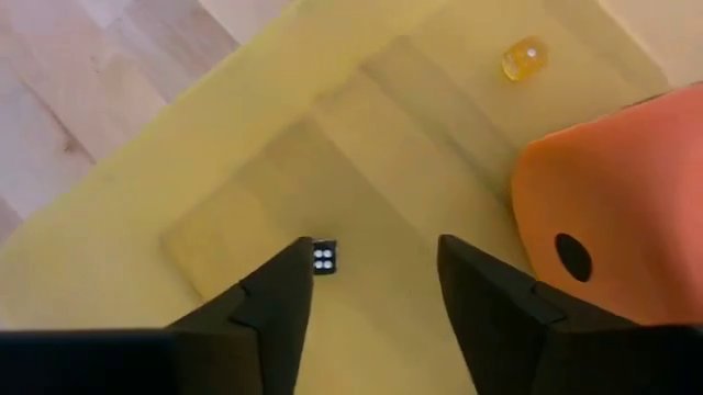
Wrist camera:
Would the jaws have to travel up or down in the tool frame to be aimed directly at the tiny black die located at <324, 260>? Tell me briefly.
It's down in the gripper's frame.
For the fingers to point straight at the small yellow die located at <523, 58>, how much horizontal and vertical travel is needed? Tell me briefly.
Roughly 6.5 centimeters to the right and 5.7 centimeters up.
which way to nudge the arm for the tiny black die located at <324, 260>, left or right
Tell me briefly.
Hmm, left.
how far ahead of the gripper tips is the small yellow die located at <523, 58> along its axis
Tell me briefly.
7.1 centimeters ahead.
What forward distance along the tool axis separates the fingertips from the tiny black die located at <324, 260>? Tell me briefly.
4.2 centimeters in the pointing direction.
